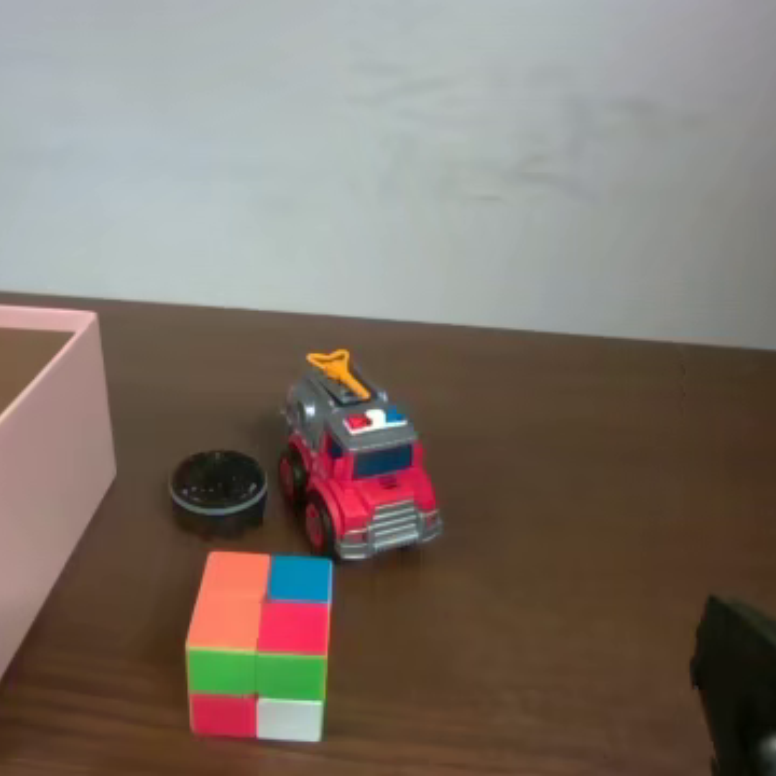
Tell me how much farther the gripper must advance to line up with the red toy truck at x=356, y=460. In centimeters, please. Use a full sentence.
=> Moving straight along its axis, the tool tip reaches the level of the red toy truck at x=356, y=460 after 22.1 cm.
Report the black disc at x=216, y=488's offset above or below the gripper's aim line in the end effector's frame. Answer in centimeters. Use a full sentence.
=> The TCP, moving up or down in the gripper's frame to center on the black disc at x=216, y=488, needs to go 13.3 cm down.
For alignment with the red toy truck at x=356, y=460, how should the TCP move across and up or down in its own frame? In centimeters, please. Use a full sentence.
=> To line the gripper up with the red toy truck at x=356, y=460 in its own frame, it should move 1.5 cm to the right and 10.2 cm down.
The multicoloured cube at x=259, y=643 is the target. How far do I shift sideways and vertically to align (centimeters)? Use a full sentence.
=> To aim the arm at the multicoloured cube at x=259, y=643, jog it 2.3 cm to the left and 11.6 cm down.
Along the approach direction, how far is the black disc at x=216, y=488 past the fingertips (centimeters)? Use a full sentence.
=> Along the tool axis, the black disc at x=216, y=488 sits beyond the tool tip by 24.4 cm.
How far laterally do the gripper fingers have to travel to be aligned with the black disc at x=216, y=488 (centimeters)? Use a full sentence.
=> The horizontal offset in the image from the tool tip to the black disc at x=216, y=488 is 5.7 cm to the left.
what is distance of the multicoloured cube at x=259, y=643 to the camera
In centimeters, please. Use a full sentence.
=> From the lens, the multicoloured cube at x=259, y=643 is about 24.9 cm away.
